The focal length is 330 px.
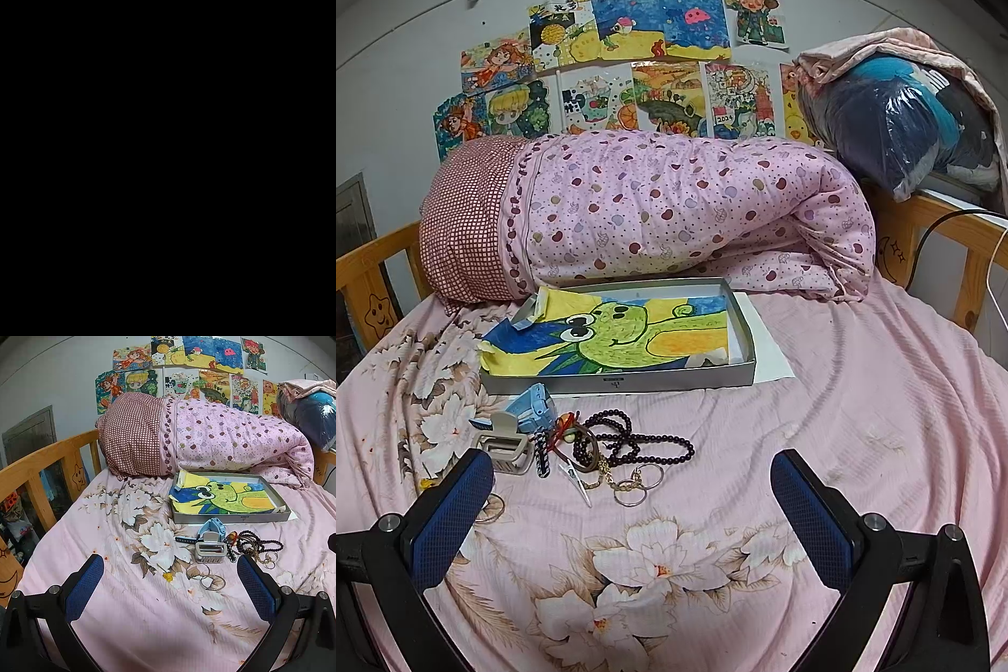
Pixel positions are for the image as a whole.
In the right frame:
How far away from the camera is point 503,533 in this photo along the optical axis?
214 mm

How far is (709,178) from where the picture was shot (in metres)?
0.50

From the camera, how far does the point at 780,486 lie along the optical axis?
10.0 centimetres

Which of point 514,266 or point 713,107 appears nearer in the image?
point 514,266

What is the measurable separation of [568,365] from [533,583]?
29.6cm

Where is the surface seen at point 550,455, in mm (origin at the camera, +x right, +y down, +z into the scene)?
(-120, 119, 298)

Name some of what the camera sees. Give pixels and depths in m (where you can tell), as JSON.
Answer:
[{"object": "shallow grey box", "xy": [616, 383], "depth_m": 0.373}, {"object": "rolled quilt", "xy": [665, 214], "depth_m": 0.507}, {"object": "wooden bed rail", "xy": [1004, 251]}, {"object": "dinosaur drawing", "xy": [616, 332], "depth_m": 0.498}, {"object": "silver hair clip", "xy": [578, 482], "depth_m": 0.273}, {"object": "dark bead strand", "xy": [638, 443]}]

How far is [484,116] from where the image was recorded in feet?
3.00

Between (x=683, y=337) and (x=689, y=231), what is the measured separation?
17.1cm

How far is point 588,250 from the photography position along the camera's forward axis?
533 millimetres

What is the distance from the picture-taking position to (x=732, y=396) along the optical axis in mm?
365

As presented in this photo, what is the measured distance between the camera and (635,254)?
20.85 inches

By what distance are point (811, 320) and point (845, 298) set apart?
9.5cm

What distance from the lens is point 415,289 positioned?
1246 mm

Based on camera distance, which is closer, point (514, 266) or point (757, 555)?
point (757, 555)

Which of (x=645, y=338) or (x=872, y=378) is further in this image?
(x=645, y=338)

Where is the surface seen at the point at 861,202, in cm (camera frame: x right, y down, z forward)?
(33.7, -23.4, 47.7)

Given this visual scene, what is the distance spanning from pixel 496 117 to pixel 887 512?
1.48 meters
